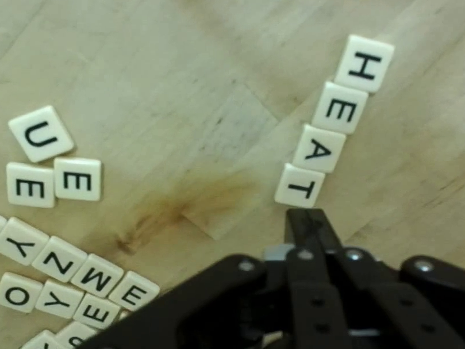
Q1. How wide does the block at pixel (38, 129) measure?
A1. Somewhere near 19 mm.

